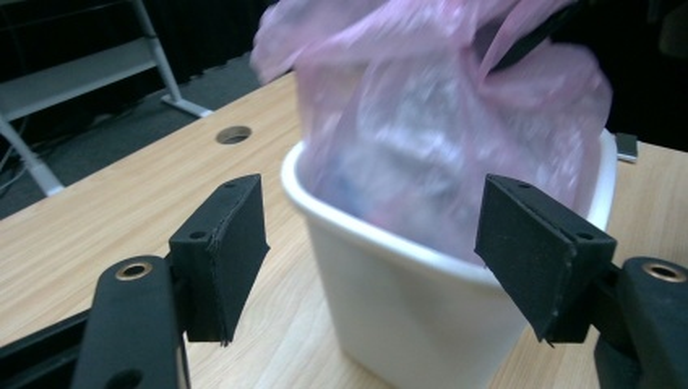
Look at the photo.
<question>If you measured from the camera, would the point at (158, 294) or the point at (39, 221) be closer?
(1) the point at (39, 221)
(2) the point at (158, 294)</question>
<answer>2</answer>
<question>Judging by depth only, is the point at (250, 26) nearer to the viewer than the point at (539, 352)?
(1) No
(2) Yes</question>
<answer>1</answer>
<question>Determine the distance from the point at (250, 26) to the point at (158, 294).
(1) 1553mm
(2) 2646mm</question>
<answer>2</answer>
